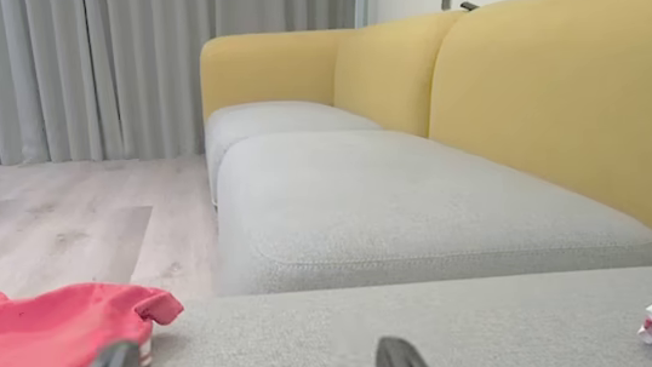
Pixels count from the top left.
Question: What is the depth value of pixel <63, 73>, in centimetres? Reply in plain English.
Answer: The distance from the camera to pixel <63, 73> is 363 centimetres.

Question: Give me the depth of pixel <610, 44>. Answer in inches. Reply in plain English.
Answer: The camera is separated from pixel <610, 44> by 42 inches.

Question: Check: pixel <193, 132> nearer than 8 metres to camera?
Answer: Yes

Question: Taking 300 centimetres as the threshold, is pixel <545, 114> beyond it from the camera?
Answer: No

